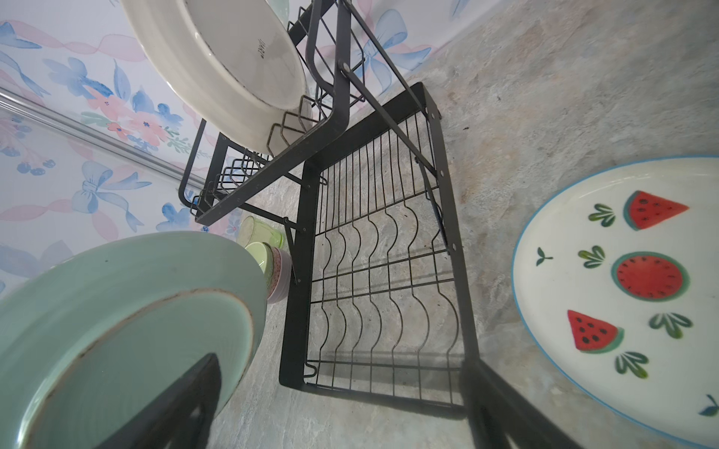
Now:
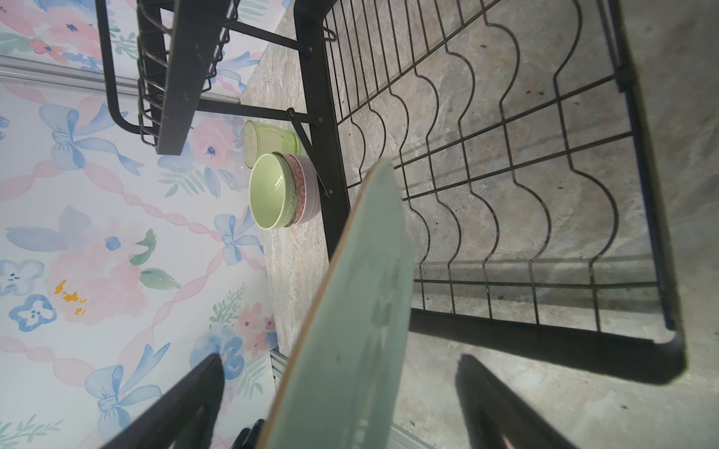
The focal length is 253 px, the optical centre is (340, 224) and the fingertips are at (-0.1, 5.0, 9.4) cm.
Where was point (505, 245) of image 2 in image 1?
[409, 341]
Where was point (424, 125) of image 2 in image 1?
[370, 250]
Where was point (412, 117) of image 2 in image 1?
[363, 244]
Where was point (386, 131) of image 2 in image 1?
[346, 248]
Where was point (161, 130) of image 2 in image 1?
[210, 210]
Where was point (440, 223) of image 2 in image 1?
[372, 320]
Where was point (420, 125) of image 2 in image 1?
[368, 250]
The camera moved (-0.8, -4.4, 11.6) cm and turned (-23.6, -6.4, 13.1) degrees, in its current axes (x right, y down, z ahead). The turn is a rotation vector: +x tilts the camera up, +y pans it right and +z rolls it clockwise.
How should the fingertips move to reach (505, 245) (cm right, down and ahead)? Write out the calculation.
Match in image 1: (409, 341)
Lens distortion: small
With the camera's turn undone = (409, 341) rotated by (23.6, 6.4, -13.1) degrees = (446, 212)
Disparity in x = 446 − 505 = -59 px
Pixels from centre = 446 − 340 = 106 px
Depth = (focal length × move right − pixels from centre × move ahead) / disparity = (253 × (-0.8) − 106 × 11.6) / (-59) = (-202.4 − 1229.6) / (-59) = -1432 / (-59) = 24.3 cm
Right of the camera ≈ 16.0 cm
Down from the camera ≈ 1.9 cm
From the fingertips = (right, down, depth) − fingertips = (16.0, 1.9, 24.3) − (-0.1, 5.0, 9.4) = (16.1, -3.1, 14.9) cm
Between the fingers? no
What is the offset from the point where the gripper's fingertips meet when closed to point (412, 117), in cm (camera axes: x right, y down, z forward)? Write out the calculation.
Match in image 1: (363, 244)
Lens distortion: small
With the camera's turn undone = (363, 244) rotated by (23.6, 6.4, -13.1) degrees = (386, 127)
Disparity in x = 386 − 412 = -26 px
Pixels from centre = 386 − 340 = 46 px
Depth = (focal length × move right − pixels from centre × move ahead) / disparity = (253 × (-0.8) − 46 × 11.6) / (-26) = (-202.4 − 533.6) / (-26) = -736 / (-26) = 28.3 cm
Right of the camera ≈ 8.1 cm
Down from the camera ≈ -11.3 cm
From the fingertips = (right, down, depth) − fingertips = (8.1, -11.3, 28.3) − (-0.1, 5.0, 9.4) = (8.2, -16.3, 18.9) cm
Between the fingers? no
